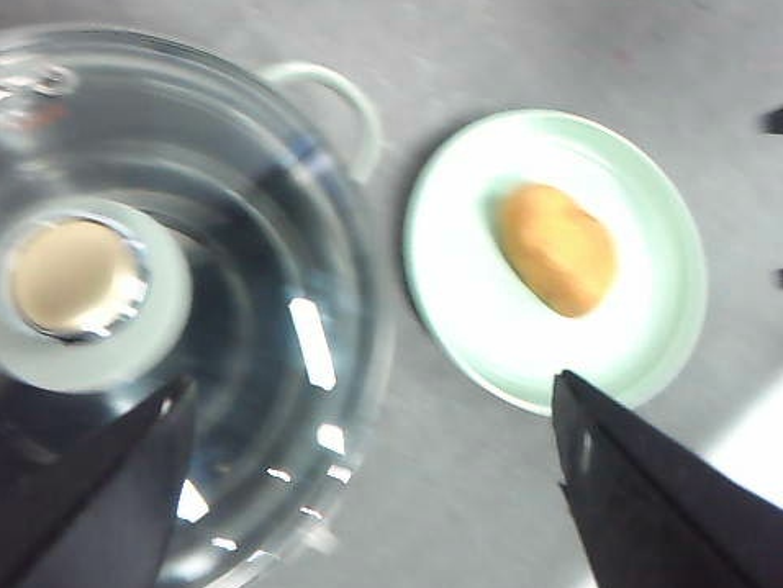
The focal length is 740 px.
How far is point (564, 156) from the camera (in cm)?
52.9
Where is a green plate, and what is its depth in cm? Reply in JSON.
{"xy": [503, 338], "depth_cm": 48.2}
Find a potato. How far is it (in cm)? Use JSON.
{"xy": [557, 248], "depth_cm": 45.6}
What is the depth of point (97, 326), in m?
0.245
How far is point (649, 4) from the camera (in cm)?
59.5
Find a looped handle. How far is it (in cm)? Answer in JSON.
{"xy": [289, 69], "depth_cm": 36.5}
